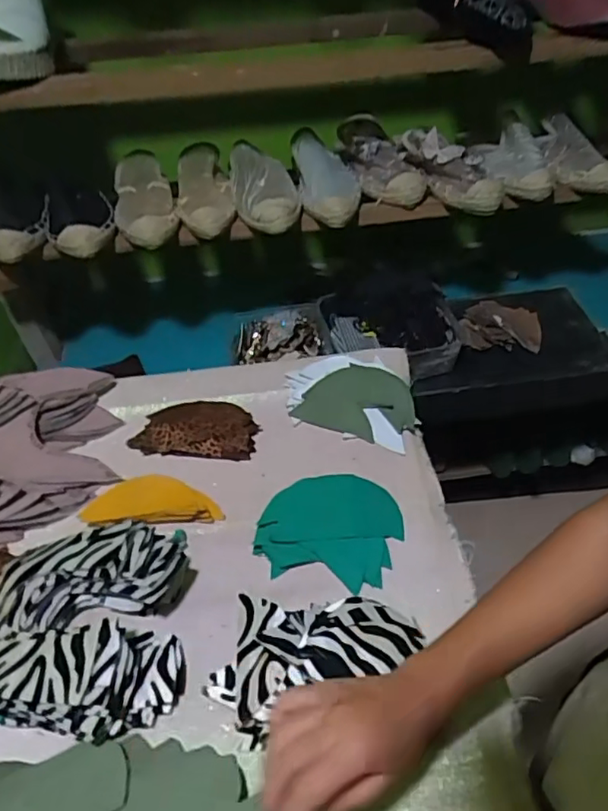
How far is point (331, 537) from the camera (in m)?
0.594
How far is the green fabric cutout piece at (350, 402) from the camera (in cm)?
71.5
